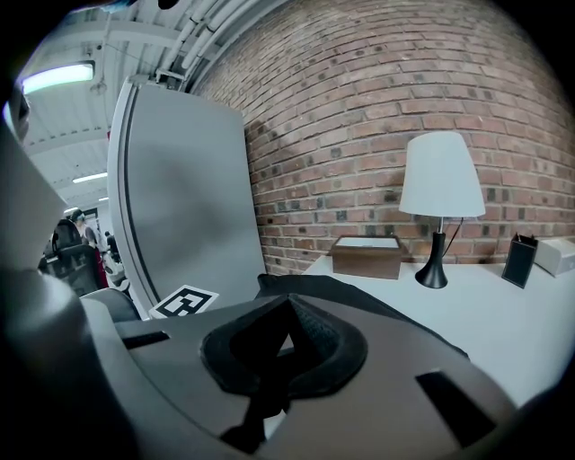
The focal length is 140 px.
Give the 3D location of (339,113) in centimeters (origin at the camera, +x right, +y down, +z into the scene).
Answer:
(18.8, -42.8, 40.0)

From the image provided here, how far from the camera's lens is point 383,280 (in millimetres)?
333

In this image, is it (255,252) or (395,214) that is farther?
(255,252)

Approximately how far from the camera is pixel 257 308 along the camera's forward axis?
0.081m

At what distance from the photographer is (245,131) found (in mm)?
672

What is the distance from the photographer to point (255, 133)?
0.636 m

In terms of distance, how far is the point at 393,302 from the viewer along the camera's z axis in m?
0.248

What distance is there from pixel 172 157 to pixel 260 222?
52.3cm

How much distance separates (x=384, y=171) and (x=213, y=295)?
1.779 ft

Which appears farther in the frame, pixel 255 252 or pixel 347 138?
pixel 255 252

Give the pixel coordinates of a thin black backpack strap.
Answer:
(255,399)

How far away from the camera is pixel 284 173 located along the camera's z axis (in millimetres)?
600

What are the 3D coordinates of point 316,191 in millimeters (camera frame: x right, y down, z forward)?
(113, -148, 533)

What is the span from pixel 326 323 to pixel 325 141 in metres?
0.564

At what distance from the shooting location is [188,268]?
1.319ft

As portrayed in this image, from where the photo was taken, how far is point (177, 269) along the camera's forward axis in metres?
0.371

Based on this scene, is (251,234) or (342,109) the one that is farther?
(251,234)

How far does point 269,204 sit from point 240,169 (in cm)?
22.4
